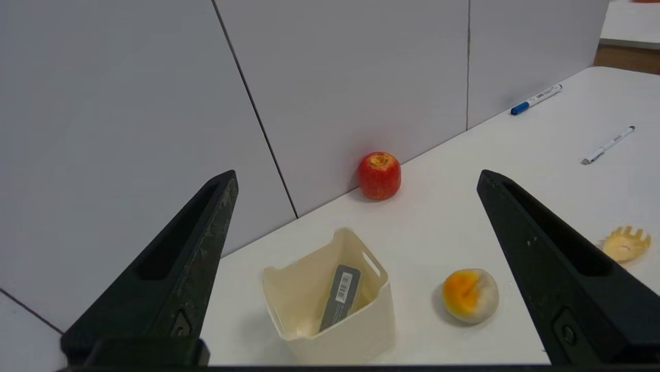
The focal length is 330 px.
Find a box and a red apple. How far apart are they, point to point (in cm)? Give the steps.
Box: at (296, 284), depth ≈ 39.4 cm
Red apple: at (379, 169), depth ≈ 55.9 cm
Offset in the image plane ≈ 19.0 cm
Depth offset = 55.9 - 39.4 = 16.5 cm
Straight-line distance = √(offset in the image plane² + depth offset²) = √(19.0² + 16.5²) = 25.2 cm
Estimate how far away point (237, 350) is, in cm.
43.7
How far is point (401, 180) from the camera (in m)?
0.632
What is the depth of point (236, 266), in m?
0.556
